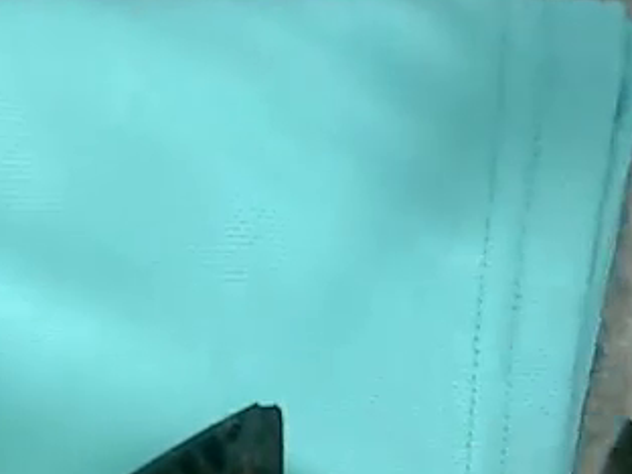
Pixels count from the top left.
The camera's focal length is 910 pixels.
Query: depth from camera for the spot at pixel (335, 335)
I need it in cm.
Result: 17.2cm
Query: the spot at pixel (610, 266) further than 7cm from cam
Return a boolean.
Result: True
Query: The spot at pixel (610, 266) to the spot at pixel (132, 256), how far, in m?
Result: 0.088m
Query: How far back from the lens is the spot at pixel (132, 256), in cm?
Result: 16.7cm
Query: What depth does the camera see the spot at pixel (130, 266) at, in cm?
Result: 16.7cm
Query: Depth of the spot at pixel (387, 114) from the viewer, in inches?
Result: 6.1in
